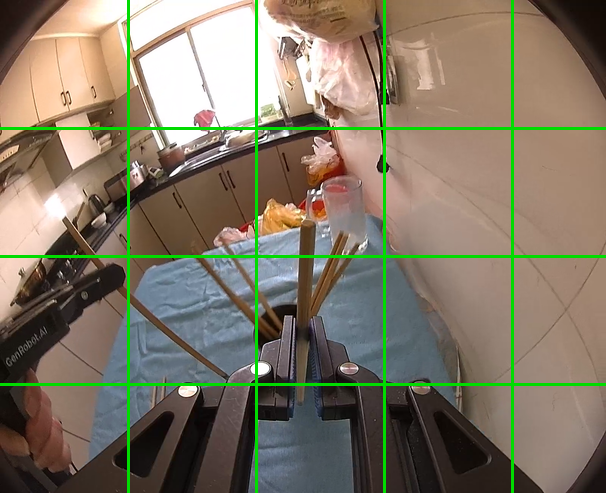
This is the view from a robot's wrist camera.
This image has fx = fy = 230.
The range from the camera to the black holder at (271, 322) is 11.9 inches.
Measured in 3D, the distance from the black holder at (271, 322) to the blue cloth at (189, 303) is 11.5 inches.
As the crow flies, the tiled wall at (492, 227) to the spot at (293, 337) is 13.2 inches.
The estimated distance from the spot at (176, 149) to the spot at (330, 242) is 65.7 inches.
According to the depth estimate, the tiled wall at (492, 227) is 9.9 inches from the camera.
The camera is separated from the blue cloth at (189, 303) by 19.5 inches.
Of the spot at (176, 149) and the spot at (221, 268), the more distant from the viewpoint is the spot at (176, 149).
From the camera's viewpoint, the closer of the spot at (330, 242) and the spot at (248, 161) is the spot at (330, 242).
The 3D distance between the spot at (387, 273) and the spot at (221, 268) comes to 15.4 inches.
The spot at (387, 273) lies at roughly 16.8 inches from the camera.
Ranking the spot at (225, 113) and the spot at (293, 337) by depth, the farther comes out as the spot at (225, 113).
